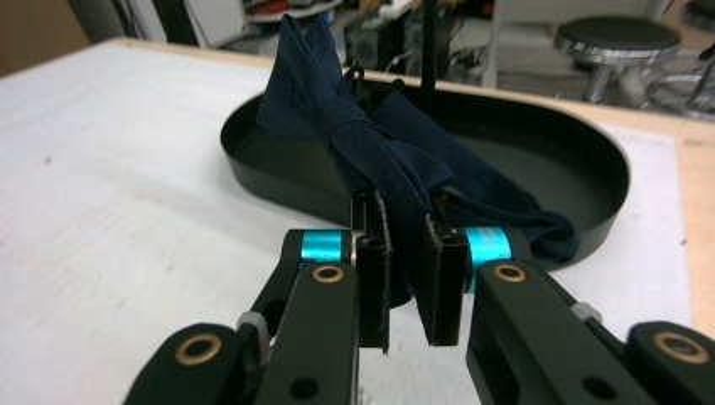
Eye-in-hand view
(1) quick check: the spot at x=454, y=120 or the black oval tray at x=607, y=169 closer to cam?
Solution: the black oval tray at x=607, y=169
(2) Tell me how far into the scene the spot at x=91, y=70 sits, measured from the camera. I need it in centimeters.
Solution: about 52.9 cm
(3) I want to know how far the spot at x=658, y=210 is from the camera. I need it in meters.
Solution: about 0.234 m
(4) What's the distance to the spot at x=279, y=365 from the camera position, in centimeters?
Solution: about 4.9 cm
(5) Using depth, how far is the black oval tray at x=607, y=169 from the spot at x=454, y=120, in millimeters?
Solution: about 123 mm
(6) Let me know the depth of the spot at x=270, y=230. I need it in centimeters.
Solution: about 24.8 cm
